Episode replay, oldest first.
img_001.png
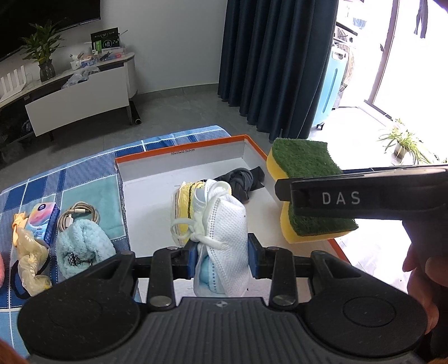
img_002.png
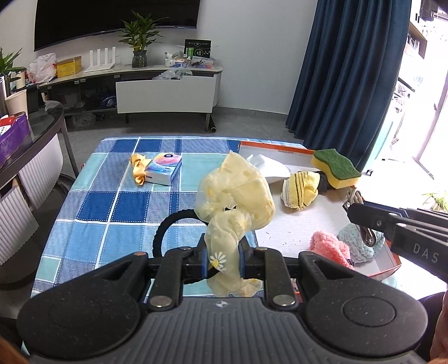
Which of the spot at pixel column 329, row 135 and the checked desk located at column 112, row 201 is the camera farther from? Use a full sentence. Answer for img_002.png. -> Of the pair the spot at pixel column 329, row 135 and the checked desk located at column 112, row 201, the one farther out is the spot at pixel column 329, row 135.
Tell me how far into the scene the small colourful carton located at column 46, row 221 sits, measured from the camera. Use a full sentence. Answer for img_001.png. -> From the lens, the small colourful carton located at column 46, row 221 is about 8.7 inches away.
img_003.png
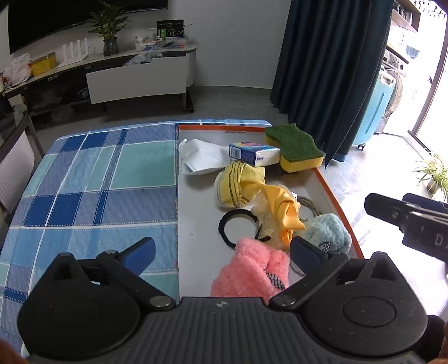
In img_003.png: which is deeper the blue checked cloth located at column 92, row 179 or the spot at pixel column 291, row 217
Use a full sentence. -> Given the blue checked cloth located at column 92, row 179 and the spot at pixel column 291, row 217, the farther one from the lens is the blue checked cloth located at column 92, row 179.
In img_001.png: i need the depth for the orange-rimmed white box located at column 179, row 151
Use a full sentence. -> Along the camera's viewing axis, the orange-rimmed white box located at column 179, row 151 is 12.8 inches out.
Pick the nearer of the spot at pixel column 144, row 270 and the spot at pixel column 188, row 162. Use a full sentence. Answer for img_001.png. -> Looking at the spot at pixel column 144, row 270 and the spot at pixel column 188, row 162, the camera sits closer to the spot at pixel column 144, row 270.
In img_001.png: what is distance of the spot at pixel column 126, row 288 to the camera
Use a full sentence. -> Along the camera's viewing axis, the spot at pixel column 126, row 288 is 2.8 inches out.
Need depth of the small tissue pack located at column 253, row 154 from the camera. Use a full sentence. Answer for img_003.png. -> The depth at the small tissue pack located at column 253, row 154 is 11.5 inches.
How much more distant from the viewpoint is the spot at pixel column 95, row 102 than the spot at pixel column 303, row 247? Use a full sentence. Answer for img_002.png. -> From the camera, the spot at pixel column 95, row 102 is more distant than the spot at pixel column 303, row 247 by 33.5 inches.
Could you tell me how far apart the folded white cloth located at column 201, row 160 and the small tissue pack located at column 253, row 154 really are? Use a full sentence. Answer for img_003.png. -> The folded white cloth located at column 201, row 160 and the small tissue pack located at column 253, row 154 sit about 2.9 inches from each other.
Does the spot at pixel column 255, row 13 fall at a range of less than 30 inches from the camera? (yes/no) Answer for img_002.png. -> no
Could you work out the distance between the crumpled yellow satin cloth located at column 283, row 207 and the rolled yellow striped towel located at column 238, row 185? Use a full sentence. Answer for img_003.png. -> The crumpled yellow satin cloth located at column 283, row 207 and the rolled yellow striped towel located at column 238, row 185 are 2.9 inches apart.
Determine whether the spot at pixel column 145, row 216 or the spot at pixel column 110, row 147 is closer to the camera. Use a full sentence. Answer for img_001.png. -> Comparing the spot at pixel column 145, row 216 with the spot at pixel column 110, row 147, the nearer to the camera is the spot at pixel column 145, row 216.
